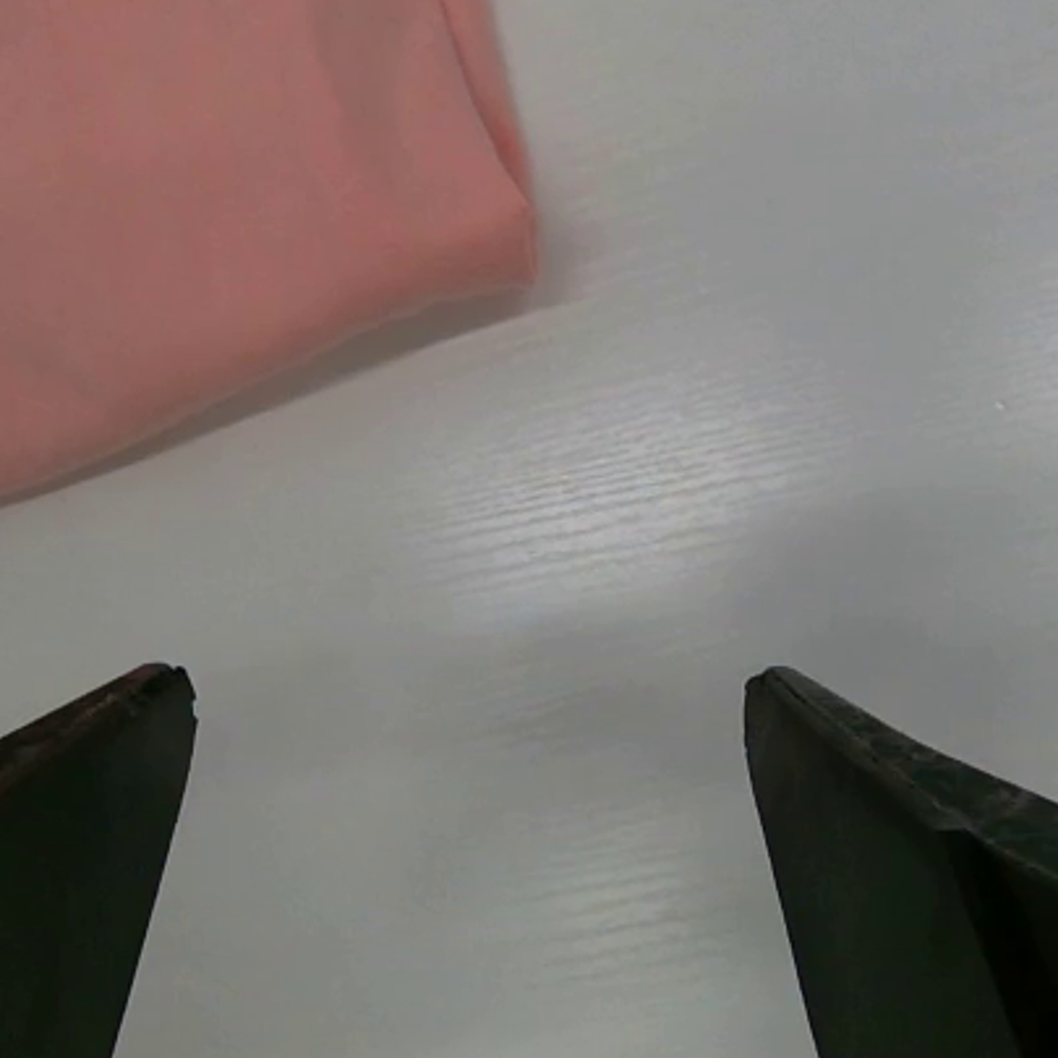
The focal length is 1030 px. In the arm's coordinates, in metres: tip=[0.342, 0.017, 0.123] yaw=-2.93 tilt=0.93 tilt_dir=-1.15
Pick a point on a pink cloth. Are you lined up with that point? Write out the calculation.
Pink cloth: at (14, 192)
Where the gripper would land, going straight down: (596, 635)
Offset right in the picture ≈ -0.133 m
Offset up in the picture ≈ 0.109 m
Picture right, in the arm's axes = (cos(yaw), sin(yaw)) = (cos(-2.93), sin(-2.93)) = (-0.978, -0.210)
Picture up, in the arm's axes = (-sin(yaw), cos(yaw)) = (0.210, -0.978)
Move = offset right × picture right + offset up × picture up = -0.133 × (-0.978, -0.210) + 0.109 × (0.210, -0.978) = (0.153, -0.079) m
Target = tip + move = (0.342, 0.017) + (0.153, -0.079) = (0.495, -0.062) m
Distance to move = √(0.153² + (-0.079)²) = 0.172 m
Lined up (within 0.02 m)? 0.172 ≥ 0.02, so no
